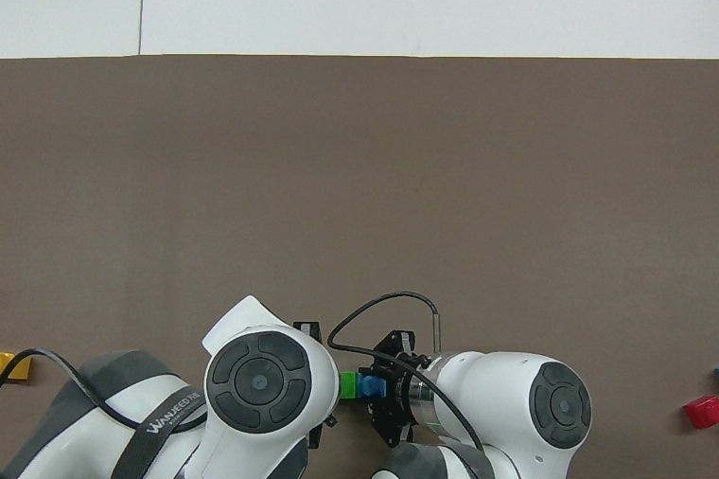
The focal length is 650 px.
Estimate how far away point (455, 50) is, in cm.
90.2
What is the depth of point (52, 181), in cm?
88.1
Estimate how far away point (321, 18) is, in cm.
91.0
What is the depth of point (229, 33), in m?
0.910
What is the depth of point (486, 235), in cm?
87.7
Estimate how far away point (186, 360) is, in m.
0.854
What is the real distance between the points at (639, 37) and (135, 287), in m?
0.770
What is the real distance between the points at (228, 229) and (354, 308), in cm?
20.6
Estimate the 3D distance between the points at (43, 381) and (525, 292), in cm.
64.6
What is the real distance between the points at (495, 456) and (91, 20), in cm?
83.4
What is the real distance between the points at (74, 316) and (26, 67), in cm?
36.6
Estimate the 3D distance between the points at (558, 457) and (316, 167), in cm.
54.4
